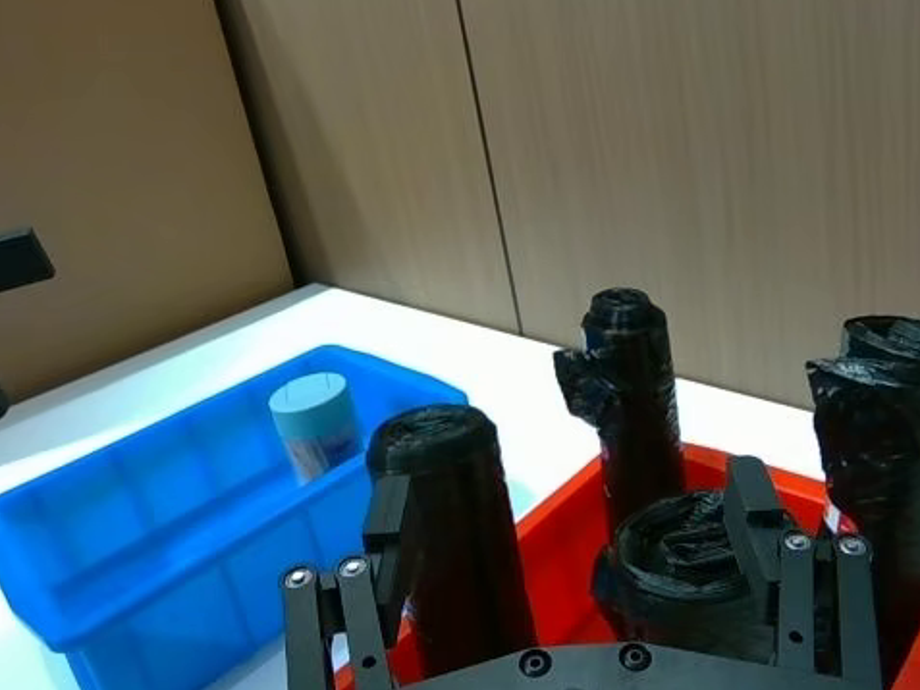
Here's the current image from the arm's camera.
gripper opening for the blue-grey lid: 5 centimeters
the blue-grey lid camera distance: 47 centimeters
